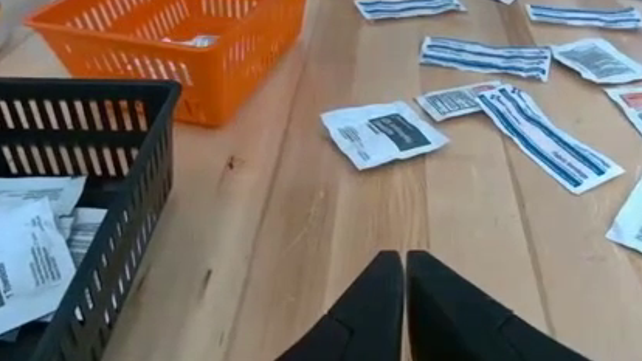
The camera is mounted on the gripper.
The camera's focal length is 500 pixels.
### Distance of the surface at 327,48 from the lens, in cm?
36.4 cm

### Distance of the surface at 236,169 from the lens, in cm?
26.6 cm

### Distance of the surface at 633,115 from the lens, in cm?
29.1 cm

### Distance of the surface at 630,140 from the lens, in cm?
27.3 cm

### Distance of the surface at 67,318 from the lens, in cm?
14.5 cm

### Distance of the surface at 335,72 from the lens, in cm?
33.9 cm

